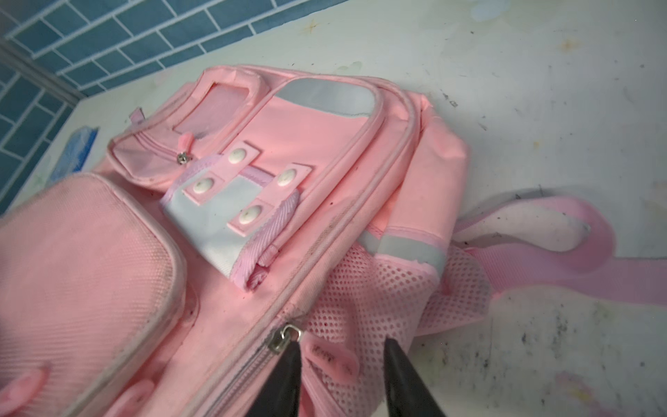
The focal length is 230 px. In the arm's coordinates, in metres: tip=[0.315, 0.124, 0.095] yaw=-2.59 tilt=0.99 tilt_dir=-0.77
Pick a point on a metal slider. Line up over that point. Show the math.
Metal slider: pixel (280, 339)
Where the gripper would land: (379, 350)
Error right in the picture ≈ -0.031 m
Error up in the picture ≈ 0.005 m
Picture right, in the arm's axes = (cos(yaw), sin(yaw)) = (cos(-2.59), sin(-2.59)) = (-0.852, -0.524)
Picture up, in the arm's axes = (-sin(yaw), cos(yaw)) = (0.524, -0.852)
Move = error right × picture right + error up × picture up = -0.031 × (-0.852, -0.524) + 0.005 × (0.524, -0.852) = (0.029, 0.012) m
Target = tip + move = (0.315, 0.124) + (0.029, 0.012) = (0.344, 0.136) m
Length of the move = √(0.029² + 0.012²) = 0.031 m
Lined up already (within 0.02 m)? 0.031 ≥ 0.02, so no
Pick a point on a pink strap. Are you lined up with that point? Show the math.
Pink strap: pixel (577, 260)
Where the gripper would land: (379, 350)
Error right in the picture ≈ 0.129 m
Error up in the picture ≈ 0.046 m
Picture right, in the arm's axes = (cos(yaw), sin(yaw)) = (cos(-2.59), sin(-2.59)) = (-0.852, -0.524)
Picture up, in the arm's axes = (-sin(yaw), cos(yaw)) = (0.524, -0.852)
Move = error right × picture right + error up × picture up = 0.129 × (-0.852, -0.524) + 0.046 × (0.524, -0.852) = (-0.086, -0.107) m
Target = tip + move = (0.315, 0.124) + (-0.086, -0.107) = (0.229, 0.017) m
Length of the move = √((-0.086)² + (-0.107)²) = 0.137 m
Lined up (within 0.02 m)? 0.137 ≥ 0.02, so no
